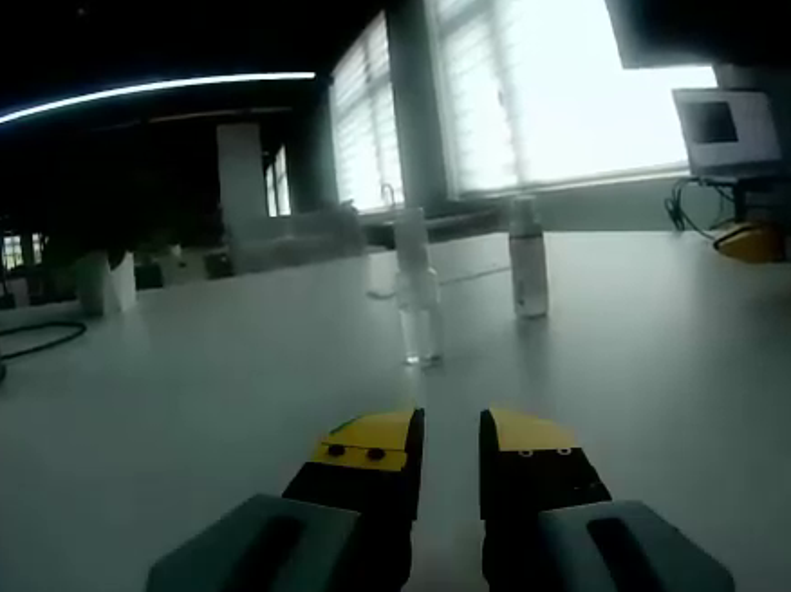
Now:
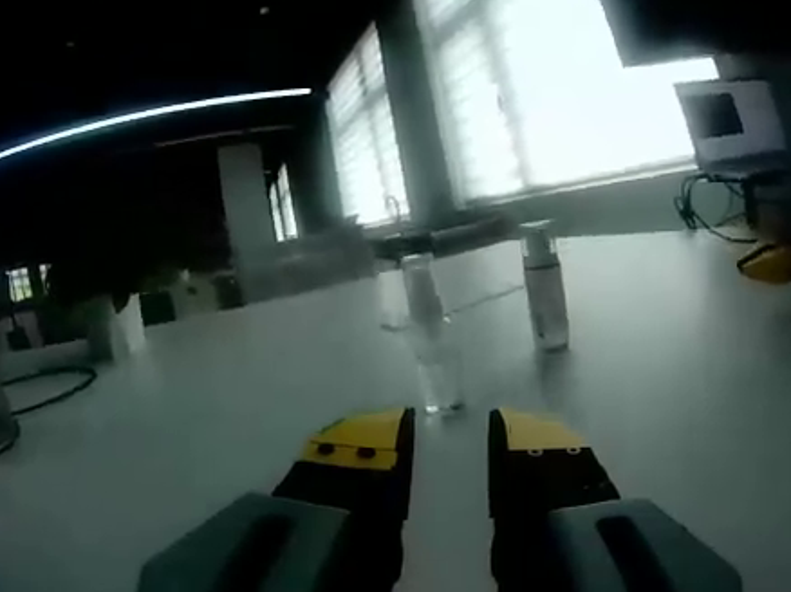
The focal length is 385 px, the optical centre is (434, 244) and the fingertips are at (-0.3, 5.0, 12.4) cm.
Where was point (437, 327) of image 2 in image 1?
[422, 277]
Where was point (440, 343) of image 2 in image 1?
[423, 293]
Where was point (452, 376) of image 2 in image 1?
[433, 332]
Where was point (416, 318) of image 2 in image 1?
[402, 268]
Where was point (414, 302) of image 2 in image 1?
[402, 251]
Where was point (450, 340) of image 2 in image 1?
[433, 296]
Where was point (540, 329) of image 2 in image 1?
[521, 296]
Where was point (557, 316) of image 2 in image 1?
[538, 286]
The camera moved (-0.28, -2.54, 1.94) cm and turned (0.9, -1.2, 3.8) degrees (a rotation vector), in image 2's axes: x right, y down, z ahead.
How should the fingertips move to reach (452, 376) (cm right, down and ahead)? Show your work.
Same point in image 1: (433, 332)
Lens distortion: too large to triangulate
Estimated depth ≈ 26.8 cm
Right of the camera ≈ 1.3 cm
Down from the camera ≈ 9.6 cm
Offset = (right, down, depth) - fingertips = (1.3, 9.6, 26.8) - (-0.3, 5.0, 12.4) = (1.6, 4.6, 14.4) cm
Between the fingers? no
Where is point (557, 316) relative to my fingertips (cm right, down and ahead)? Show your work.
Same point in image 1: (538, 286)
Lens distortion: small
Without the rotation = (538, 286) rotated by (-0.9, 1.2, -3.8) degrees = (550, 285)
Shift in y = 285 - 316 = -31 px
Pixels from centre = 285 - 244 = 41 px
Depth = (focal length × move down - pixels from centre × move ahead) / shift = (385 × (-2.54) - 41 × 1.94) / (-31) = (-977.9 - 79.54) / (-31) = -1057.44 / (-31) = 34.1 cm
Right of the camera ≈ 11.4 cm
Down from the camera ≈ 6.8 cm
Offset = (right, down, depth) - fingertips = (11.4, 6.8, 34.1) - (-0.3, 5.0, 12.4) = (11.7, 1.8, 21.7) cm
Between the fingers? no
